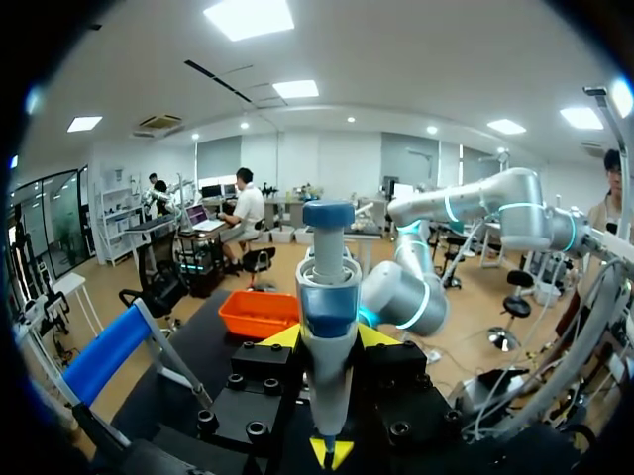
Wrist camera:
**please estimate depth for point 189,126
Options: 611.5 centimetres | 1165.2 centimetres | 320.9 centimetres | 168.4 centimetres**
320.9 centimetres

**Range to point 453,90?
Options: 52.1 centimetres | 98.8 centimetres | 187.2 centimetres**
187.2 centimetres

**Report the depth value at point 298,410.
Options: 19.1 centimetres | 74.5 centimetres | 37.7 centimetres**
37.7 centimetres

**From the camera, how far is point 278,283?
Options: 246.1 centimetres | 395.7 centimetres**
246.1 centimetres

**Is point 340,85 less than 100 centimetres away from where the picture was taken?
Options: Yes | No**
No

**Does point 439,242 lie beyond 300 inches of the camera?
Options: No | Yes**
No

